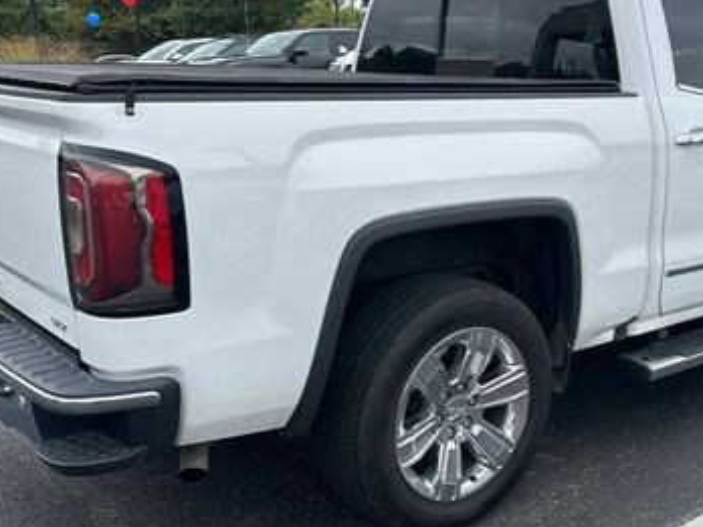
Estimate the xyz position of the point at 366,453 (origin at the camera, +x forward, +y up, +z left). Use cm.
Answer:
(299, -58, -5)

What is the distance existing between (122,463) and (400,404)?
2.85 feet

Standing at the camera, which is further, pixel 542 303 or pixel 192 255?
pixel 542 303

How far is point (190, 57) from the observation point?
2028 centimetres

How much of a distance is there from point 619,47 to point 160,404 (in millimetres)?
2126

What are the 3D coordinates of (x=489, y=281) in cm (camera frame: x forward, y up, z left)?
(357, -7, -51)

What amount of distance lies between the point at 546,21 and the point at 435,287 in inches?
54.4

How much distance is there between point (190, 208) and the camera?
2519 millimetres

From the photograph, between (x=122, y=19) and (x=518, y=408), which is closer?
(x=518, y=408)

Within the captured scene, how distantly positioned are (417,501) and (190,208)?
4.16ft

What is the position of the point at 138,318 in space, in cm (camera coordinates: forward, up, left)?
(256, -14, 54)

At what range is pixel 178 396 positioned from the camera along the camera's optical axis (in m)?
2.61

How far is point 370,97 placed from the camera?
282 centimetres

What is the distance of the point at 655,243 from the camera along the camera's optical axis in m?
3.57

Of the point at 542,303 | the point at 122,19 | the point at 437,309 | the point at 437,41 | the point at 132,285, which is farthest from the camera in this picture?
the point at 122,19

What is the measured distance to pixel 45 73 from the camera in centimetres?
298

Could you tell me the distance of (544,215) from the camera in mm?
3190

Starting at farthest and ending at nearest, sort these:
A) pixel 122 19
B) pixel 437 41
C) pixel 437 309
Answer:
pixel 122 19
pixel 437 41
pixel 437 309

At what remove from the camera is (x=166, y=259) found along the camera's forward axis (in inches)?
99.7

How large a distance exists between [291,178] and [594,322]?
1.39m

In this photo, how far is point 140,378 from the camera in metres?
2.57

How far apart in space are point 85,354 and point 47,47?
10.7 metres

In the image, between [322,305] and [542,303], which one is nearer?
[322,305]
